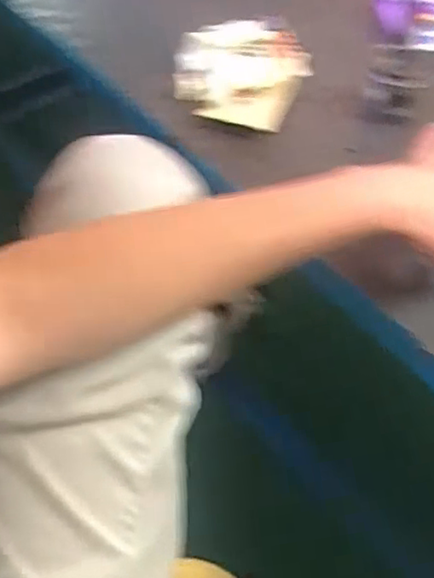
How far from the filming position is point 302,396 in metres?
0.81

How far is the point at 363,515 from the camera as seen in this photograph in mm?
785

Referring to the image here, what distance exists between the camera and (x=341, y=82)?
638mm

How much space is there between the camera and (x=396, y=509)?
76.8cm

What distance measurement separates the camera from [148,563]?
43.8cm

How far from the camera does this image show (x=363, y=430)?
0.78 m

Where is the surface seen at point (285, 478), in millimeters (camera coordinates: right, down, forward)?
(94, 254, 827)

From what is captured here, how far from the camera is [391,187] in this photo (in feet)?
1.29

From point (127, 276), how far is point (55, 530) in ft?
0.57

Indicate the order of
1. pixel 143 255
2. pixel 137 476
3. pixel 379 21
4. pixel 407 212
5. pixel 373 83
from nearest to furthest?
1. pixel 143 255
2. pixel 407 212
3. pixel 137 476
4. pixel 373 83
5. pixel 379 21

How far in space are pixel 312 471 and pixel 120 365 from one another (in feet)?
1.61

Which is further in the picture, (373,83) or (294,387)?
(294,387)

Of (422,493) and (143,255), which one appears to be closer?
(143,255)

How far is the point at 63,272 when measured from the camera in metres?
0.35

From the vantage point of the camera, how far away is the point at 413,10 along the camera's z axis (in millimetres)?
640

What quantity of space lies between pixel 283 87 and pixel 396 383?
1.288 ft

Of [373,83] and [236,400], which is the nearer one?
[373,83]

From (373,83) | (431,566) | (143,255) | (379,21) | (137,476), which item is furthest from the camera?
(431,566)

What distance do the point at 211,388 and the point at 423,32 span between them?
532mm

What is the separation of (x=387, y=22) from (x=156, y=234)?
451 millimetres

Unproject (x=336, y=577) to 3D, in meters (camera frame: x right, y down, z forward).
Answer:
(0.154, 0.365, 0.786)

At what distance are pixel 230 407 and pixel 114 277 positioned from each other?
52.4cm

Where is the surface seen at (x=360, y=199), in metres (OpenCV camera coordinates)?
(0.095, -0.060, 0.387)
